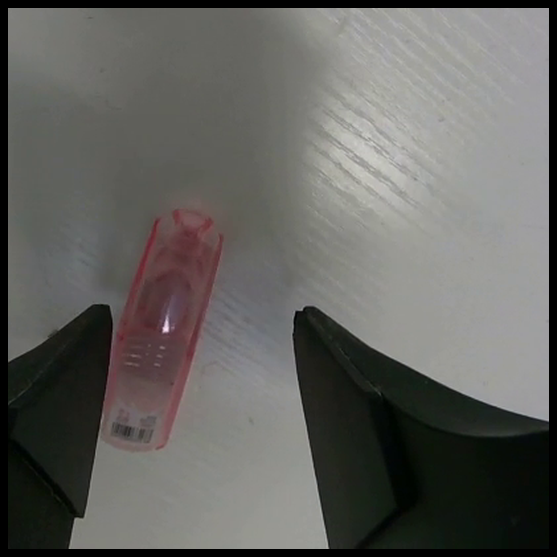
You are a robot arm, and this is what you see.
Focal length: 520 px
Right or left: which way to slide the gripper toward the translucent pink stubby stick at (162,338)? Left.
